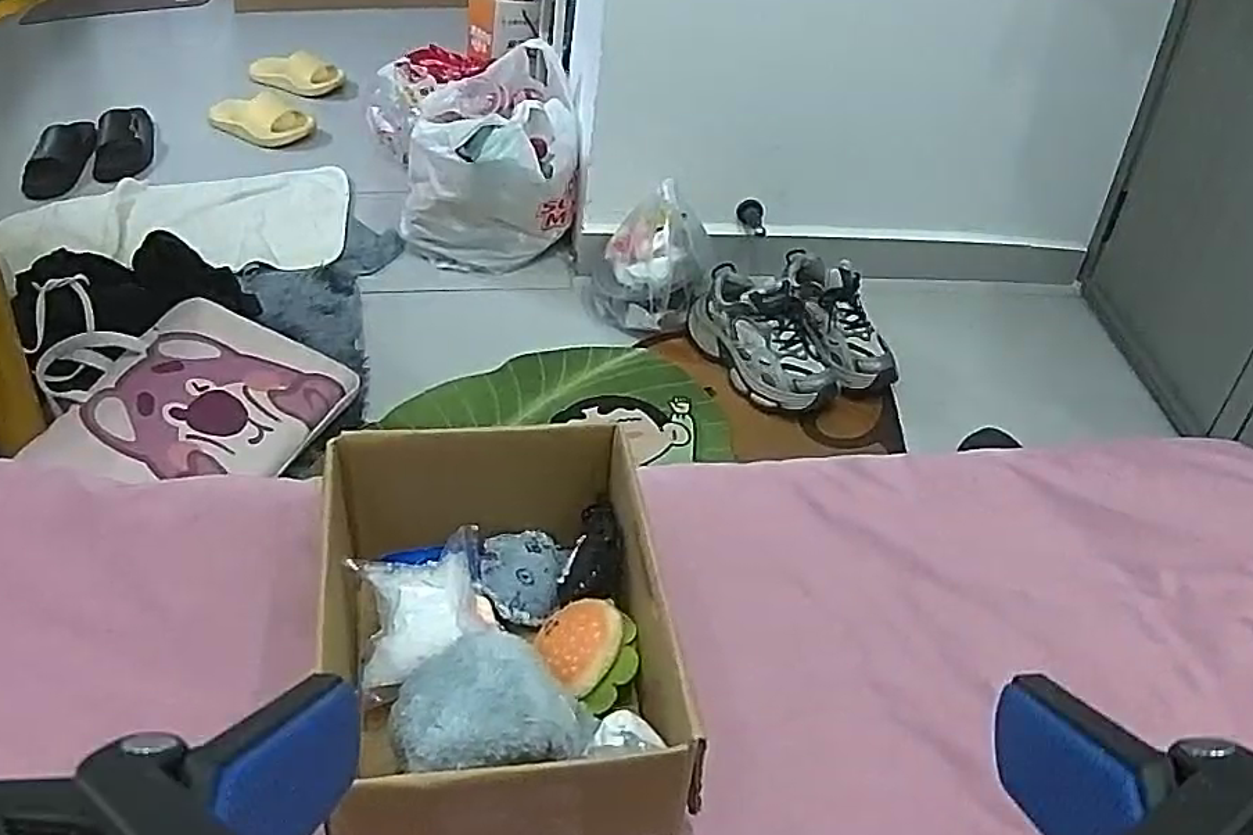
the grey plush at (480,701) how wide
Answer in m.
=> About 0.072m
What's nearer the camera in this picture, the grey plush at (480,701) or the cardboard box at (395,487)?
=> The grey plush
Work out how far the cardboard box at (395,487) is from the grey plush at (480,701). Answer in m.
=> About 0.163m
